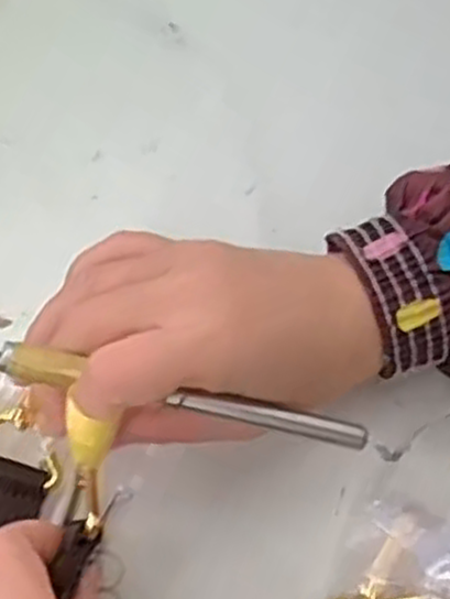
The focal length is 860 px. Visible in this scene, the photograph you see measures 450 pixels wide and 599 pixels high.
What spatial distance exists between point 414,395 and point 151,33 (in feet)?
0.827

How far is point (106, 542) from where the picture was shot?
1.080 ft

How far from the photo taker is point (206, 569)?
32.6cm

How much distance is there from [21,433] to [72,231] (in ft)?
0.348

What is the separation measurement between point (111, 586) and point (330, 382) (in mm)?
109

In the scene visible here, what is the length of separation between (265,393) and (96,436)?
59 millimetres

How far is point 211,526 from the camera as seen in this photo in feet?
1.093

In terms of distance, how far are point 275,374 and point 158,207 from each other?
5.41 inches

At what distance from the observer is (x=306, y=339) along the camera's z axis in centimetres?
29.7

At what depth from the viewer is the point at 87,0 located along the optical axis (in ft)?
1.582

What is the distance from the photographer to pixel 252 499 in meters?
0.337

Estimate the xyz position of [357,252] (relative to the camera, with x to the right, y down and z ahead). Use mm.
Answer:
(49, -18, 317)

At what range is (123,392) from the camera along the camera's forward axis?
263 millimetres

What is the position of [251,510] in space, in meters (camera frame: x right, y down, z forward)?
(0.010, 0.080, 0.335)

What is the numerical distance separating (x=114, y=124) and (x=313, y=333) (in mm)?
191

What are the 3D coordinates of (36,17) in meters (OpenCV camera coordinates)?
(-0.109, -0.165, 0.489)

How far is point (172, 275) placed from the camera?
287mm

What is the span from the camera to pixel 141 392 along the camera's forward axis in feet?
0.873
